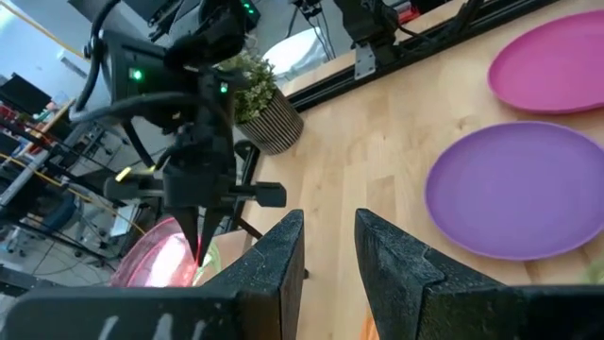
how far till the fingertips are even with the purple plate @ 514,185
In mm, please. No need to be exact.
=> 261 millimeters
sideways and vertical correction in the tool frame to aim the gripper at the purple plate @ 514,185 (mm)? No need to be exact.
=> 256 millimeters right, 91 millimeters down
